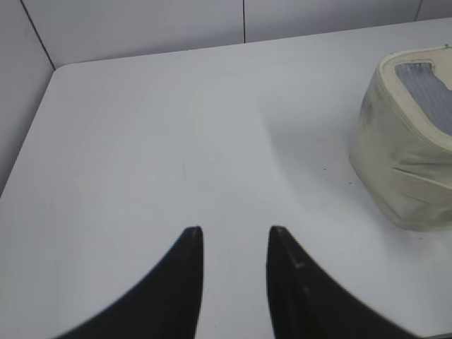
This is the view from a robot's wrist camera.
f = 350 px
1. The bag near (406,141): still ahead of the fingertips after they advance 10 centimeters in the direction they face?
(a) Yes
(b) No
a
2. Where is the bag left-right relative to the gripper fingers, and how far?
(a) left 16.4 centimeters
(b) right 16.4 centimeters
b
